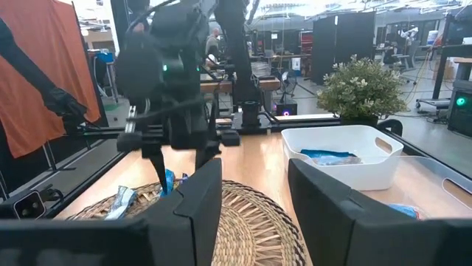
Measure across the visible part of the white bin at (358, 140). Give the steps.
Actual span ≈ 21.4 cm
Opposite edges: (282, 136), (395, 167)
Span in the image = √((395 − 282)² + (167 − 136)²) = 117 px
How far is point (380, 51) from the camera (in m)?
4.349
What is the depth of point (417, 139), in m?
2.912
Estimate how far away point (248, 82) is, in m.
0.689
